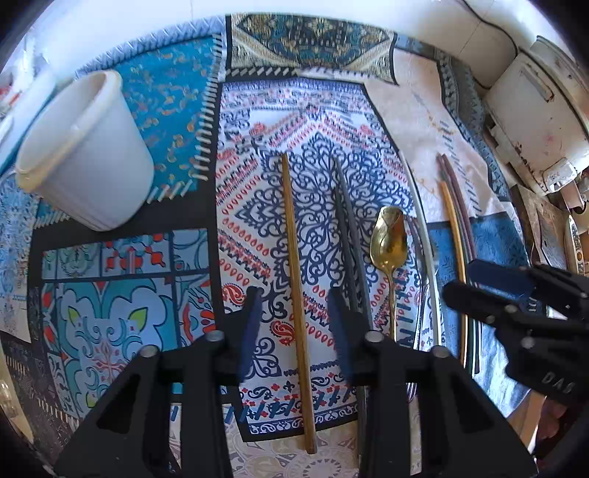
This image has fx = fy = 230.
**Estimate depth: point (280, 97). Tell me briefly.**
Estimated at 19.9 cm.

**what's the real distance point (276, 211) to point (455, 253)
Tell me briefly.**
Estimated: 16.7 cm.

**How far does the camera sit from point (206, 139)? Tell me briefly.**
Estimated at 17.0 cm.

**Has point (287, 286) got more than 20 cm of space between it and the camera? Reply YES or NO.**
NO.

